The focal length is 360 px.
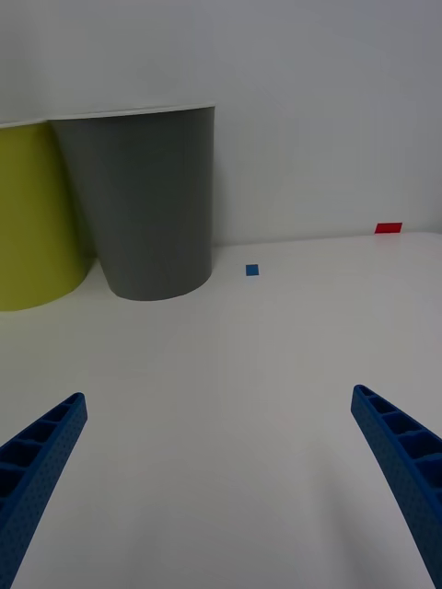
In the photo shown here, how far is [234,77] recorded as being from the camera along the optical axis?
52.1cm

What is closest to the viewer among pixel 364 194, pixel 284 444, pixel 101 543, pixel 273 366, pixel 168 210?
pixel 101 543

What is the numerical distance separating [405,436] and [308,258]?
479 millimetres

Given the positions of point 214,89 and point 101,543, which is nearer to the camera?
point 101,543

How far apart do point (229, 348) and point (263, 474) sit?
0.516ft

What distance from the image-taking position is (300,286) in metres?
0.499

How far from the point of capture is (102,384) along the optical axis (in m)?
0.374

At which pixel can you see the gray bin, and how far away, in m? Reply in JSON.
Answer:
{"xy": [152, 203], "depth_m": 0.439}

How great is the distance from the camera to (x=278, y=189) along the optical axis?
605mm

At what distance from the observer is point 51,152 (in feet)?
1.610

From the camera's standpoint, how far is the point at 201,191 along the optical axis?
0.462m

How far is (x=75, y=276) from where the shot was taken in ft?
1.878

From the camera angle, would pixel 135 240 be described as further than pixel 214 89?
No

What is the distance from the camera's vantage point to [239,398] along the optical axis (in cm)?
33.4

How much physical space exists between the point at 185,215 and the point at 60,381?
9.63 inches

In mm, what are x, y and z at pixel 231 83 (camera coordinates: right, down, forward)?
(21, -314, 526)

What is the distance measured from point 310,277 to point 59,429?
43.7 cm

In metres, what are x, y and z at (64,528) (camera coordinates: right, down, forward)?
(-0.107, 0.163, 0.251)
